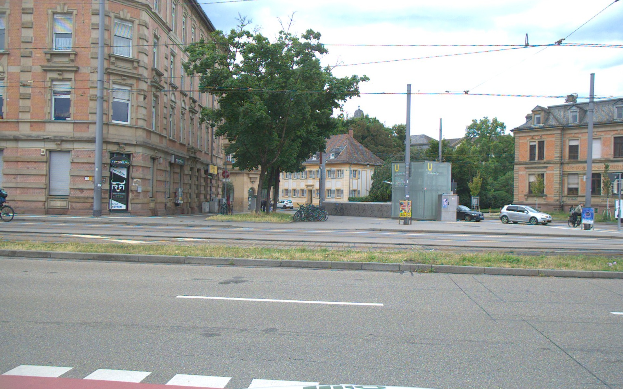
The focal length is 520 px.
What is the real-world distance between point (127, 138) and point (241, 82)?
712 centimetres

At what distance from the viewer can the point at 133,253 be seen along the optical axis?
37.5 feet

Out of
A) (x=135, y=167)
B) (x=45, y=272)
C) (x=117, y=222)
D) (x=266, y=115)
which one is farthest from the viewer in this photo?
(x=135, y=167)

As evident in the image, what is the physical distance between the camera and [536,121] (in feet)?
229

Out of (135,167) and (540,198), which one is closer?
(135,167)

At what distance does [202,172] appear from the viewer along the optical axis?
148ft

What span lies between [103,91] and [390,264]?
74.0 ft

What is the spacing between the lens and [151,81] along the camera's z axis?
31.4 metres

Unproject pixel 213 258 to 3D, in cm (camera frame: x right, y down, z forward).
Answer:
(-208, 130, 1060)

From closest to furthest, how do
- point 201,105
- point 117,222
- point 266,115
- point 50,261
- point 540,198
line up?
1. point 50,261
2. point 117,222
3. point 266,115
4. point 201,105
5. point 540,198

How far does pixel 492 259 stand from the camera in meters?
11.1

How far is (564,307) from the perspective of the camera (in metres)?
7.14

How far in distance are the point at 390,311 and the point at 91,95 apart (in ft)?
86.0

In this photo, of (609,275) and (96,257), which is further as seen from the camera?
(96,257)

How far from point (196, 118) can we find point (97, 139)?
607 inches

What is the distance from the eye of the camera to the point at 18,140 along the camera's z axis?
1117 inches

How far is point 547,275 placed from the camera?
985 centimetres

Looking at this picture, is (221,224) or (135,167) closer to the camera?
(221,224)

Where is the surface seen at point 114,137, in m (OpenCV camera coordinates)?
(-11.11, -2.80, 28.84)

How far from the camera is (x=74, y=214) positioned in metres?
28.2

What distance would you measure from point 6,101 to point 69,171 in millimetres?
4990

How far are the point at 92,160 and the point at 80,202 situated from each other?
2.23 meters

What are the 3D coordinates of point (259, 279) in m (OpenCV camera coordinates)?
(-0.98, 1.44, 8.94)
